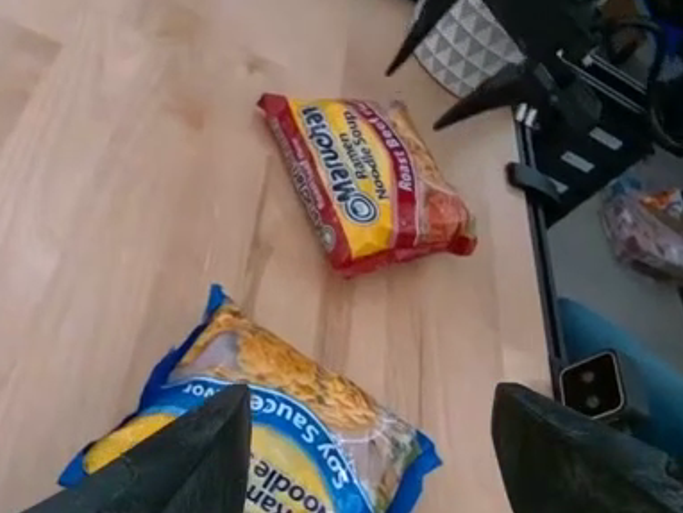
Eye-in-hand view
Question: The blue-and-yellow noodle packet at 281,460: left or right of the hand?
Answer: Left, I think.

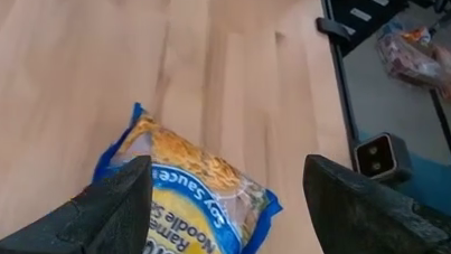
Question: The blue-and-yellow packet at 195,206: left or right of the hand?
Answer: Left, I think.

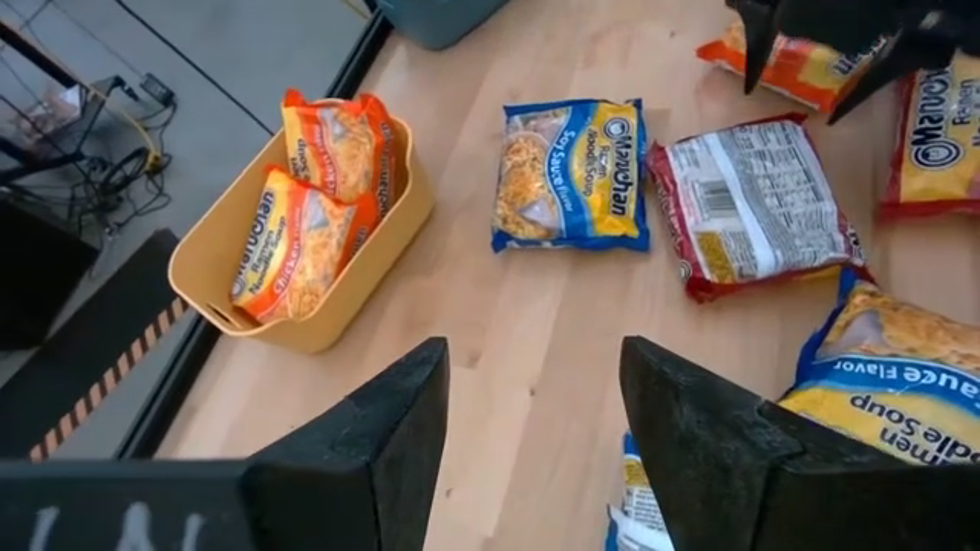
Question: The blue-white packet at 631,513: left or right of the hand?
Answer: Right, I think.

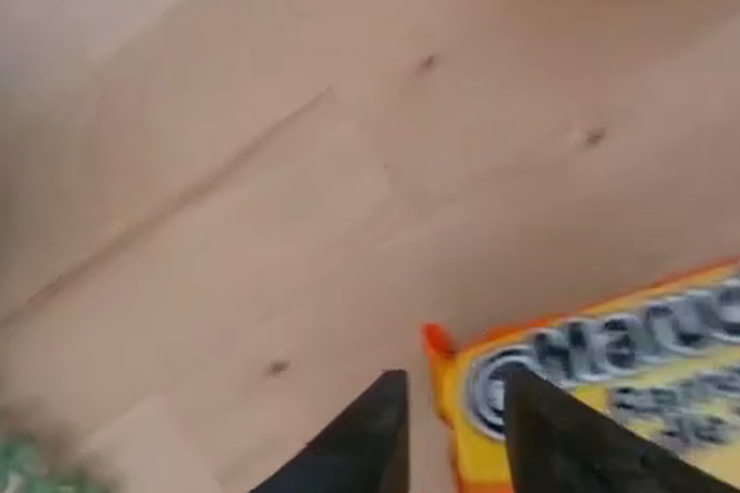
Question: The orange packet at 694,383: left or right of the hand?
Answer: Right, I think.

